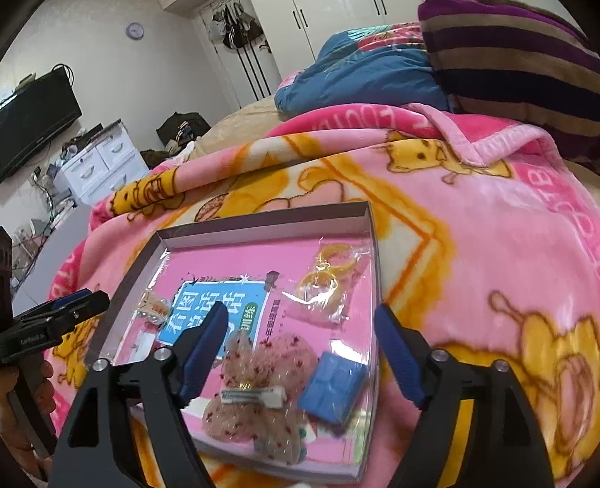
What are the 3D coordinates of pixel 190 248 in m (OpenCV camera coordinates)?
(-0.156, 0.006, 0.314)

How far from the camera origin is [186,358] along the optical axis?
0.231 feet

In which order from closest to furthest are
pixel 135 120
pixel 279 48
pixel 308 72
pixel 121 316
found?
pixel 121 316, pixel 308 72, pixel 135 120, pixel 279 48

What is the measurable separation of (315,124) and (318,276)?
1.028 feet

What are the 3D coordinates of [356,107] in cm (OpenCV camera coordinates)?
(10.0, -24.2, 36.1)

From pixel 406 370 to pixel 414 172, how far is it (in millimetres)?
282

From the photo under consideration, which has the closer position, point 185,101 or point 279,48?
point 279,48

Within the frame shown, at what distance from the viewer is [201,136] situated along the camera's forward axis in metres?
1.853

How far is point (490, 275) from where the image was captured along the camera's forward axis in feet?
0.514

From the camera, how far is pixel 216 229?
28.8cm

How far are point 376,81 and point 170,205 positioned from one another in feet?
1.594

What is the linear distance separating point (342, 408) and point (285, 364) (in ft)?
0.154

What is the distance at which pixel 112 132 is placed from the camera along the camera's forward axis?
3.343 ft

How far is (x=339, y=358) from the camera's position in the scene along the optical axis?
13.4 cm

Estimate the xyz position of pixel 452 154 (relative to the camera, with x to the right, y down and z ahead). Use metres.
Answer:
(0.232, -0.137, 0.289)

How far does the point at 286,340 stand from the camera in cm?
15.6

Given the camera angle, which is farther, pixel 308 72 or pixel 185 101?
pixel 185 101

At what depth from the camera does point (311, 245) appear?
9.96 inches

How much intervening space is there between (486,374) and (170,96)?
2.747 metres

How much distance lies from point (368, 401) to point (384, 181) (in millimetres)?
258

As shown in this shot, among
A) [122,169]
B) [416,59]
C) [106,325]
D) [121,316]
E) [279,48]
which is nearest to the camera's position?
[106,325]

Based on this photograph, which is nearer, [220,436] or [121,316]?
[220,436]

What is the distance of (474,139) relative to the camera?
10.69 inches
